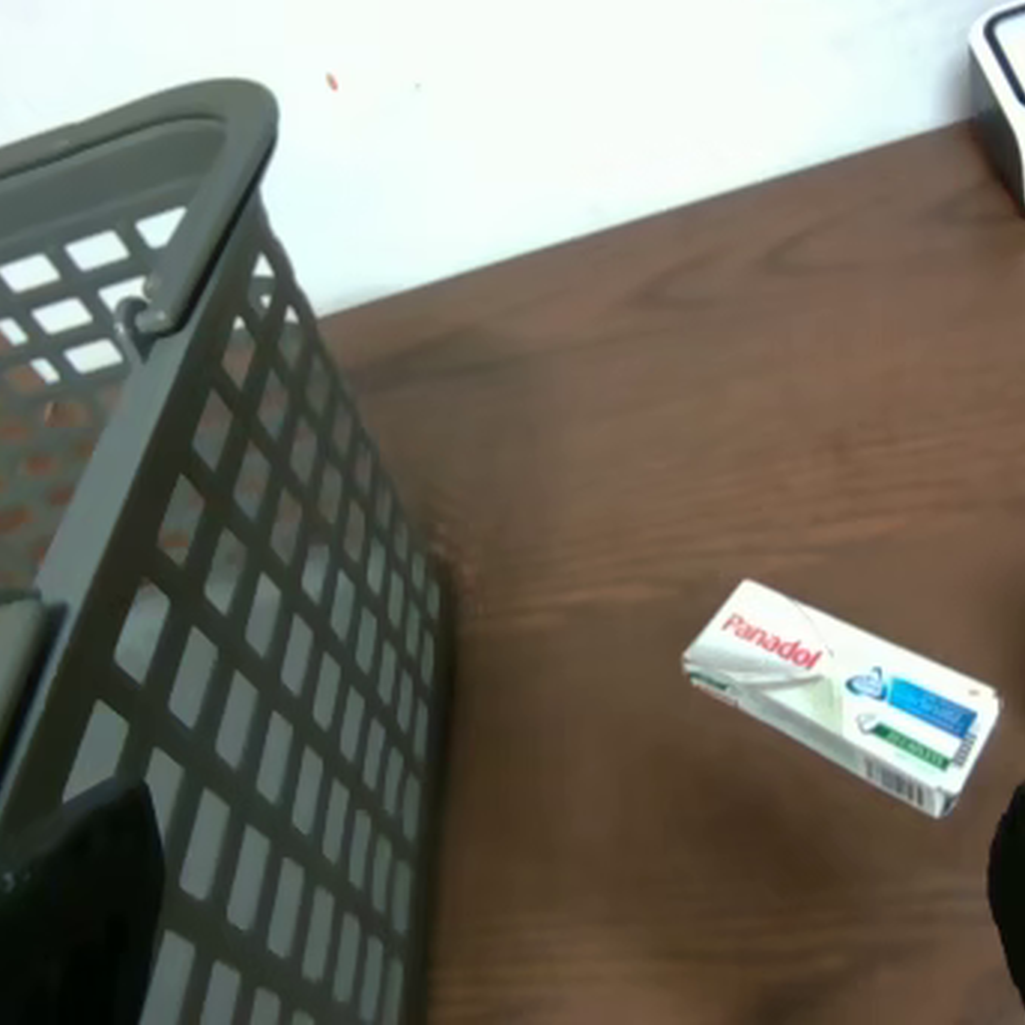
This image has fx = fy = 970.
The basket located at column 103, row 452, as compared with the white Panadol box located at column 853, row 694, is found further to the left in the image.
toward the white Panadol box located at column 853, row 694, the camera-relative depth direction for the basket located at column 103, row 452: farther
Vertical direction of the white Panadol box located at column 853, row 694 from the basket located at column 103, row 452 in the frame: down
